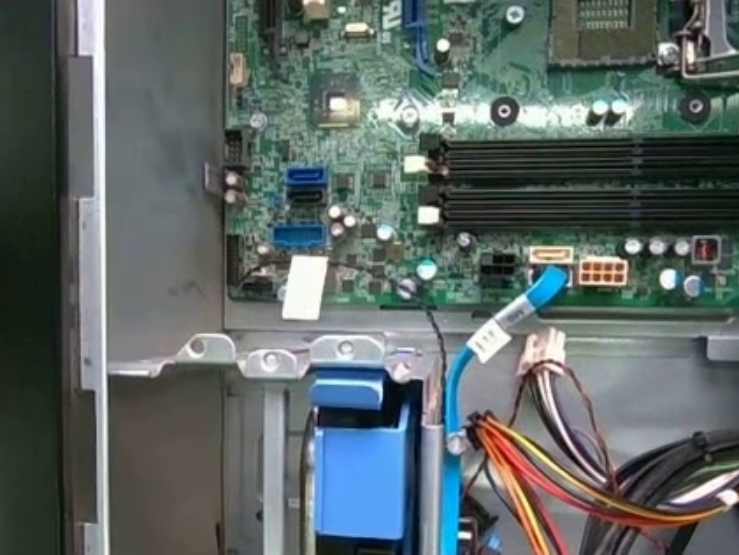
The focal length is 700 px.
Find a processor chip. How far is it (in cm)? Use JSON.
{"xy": [602, 2], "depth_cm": 27.8}
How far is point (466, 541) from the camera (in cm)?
28.0
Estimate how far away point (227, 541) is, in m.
0.331
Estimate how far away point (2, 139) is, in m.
0.155
